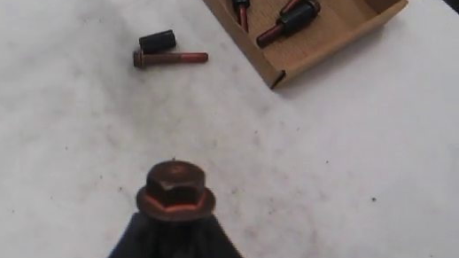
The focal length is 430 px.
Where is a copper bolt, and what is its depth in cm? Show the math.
Pixel: (143, 59)
Endpoints: (133, 59), (207, 59)
Span in pixels = 207 - 133 = 74 px
Actual span ~ 7.3 cm
Depth = focal length * actual span / span in pixels = 430 * 7.3 / 74 = 42.4 cm
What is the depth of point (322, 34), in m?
0.448
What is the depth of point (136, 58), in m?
0.418
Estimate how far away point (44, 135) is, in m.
0.403
